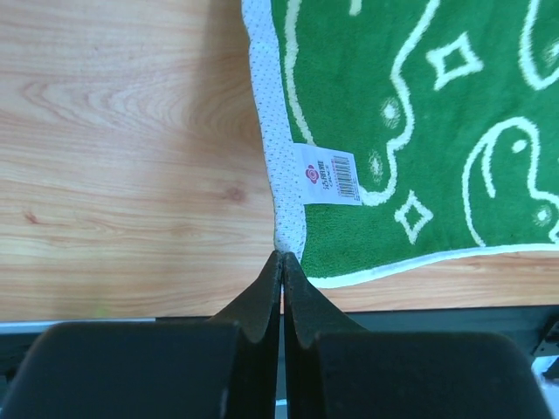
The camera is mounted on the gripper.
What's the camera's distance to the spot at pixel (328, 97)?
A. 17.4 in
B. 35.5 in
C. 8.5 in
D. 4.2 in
C
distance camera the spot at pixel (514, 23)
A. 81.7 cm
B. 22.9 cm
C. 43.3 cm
B
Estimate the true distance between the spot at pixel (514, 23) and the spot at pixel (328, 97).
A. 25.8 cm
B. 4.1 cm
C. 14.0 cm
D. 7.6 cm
C
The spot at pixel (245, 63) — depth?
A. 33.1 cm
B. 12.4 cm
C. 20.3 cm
C
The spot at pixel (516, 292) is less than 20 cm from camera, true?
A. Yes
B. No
B
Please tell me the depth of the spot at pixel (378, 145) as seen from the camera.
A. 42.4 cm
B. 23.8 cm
B
